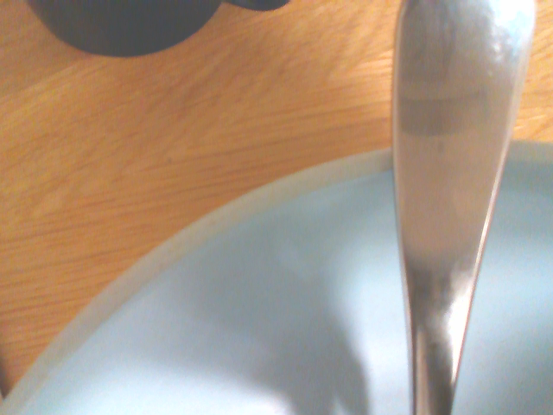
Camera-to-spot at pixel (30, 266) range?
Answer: 0.214 m.
